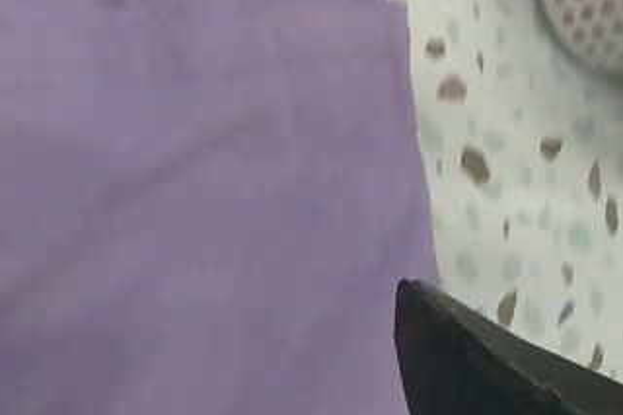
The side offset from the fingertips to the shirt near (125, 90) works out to 2 centimetres to the left.
